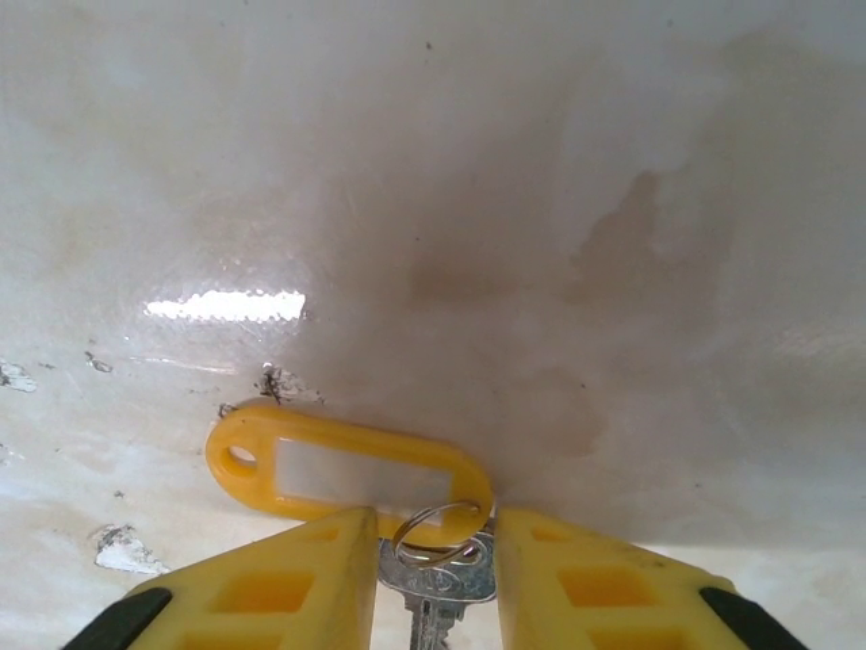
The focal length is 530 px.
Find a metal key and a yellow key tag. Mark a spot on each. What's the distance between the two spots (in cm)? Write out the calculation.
Metal key: pixel (437, 592), depth ≈ 10.4 cm
Yellow key tag: pixel (287, 463), depth ≈ 9.1 cm
Offset across the image ≈ 3.8 cm
Depth offset = 10.4 - 9.1 = 1.3 cm
Distance = sqrt(offset across the image^2 + depth offset^2) = sqrt(3.8^2 + 1.3^2) = 4.0 cm
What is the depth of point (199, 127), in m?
0.07
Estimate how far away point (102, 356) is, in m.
0.09
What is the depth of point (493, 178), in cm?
6.8
